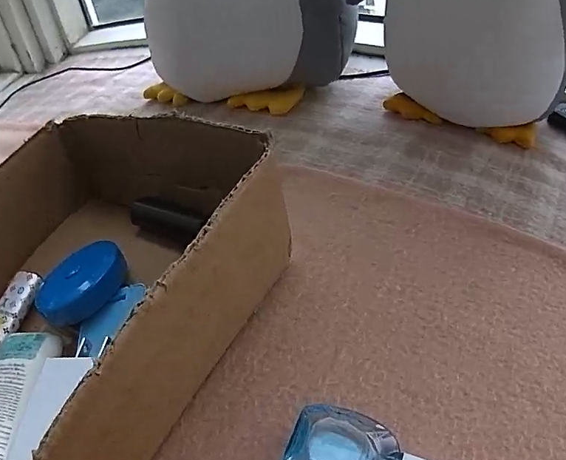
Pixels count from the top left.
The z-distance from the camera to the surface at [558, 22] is 0.21 meters.
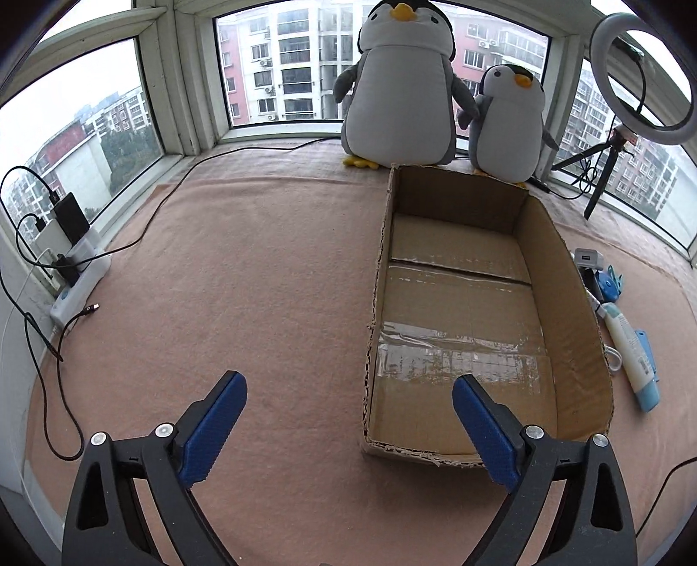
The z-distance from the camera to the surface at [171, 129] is 0.39 meters.
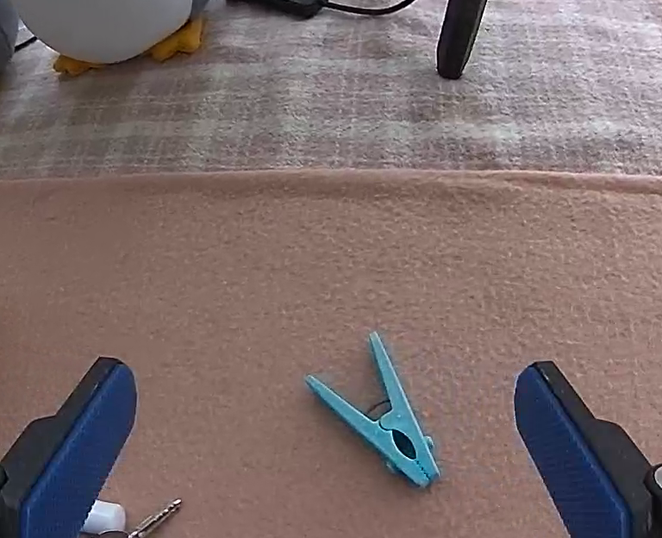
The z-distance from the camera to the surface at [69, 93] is 0.29 meters.
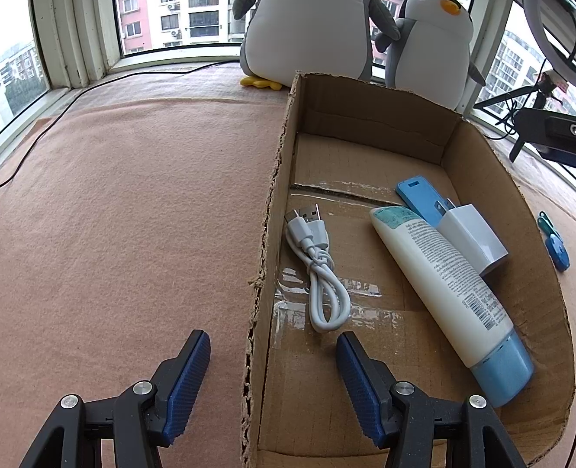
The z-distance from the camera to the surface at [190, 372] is 0.09 meters.
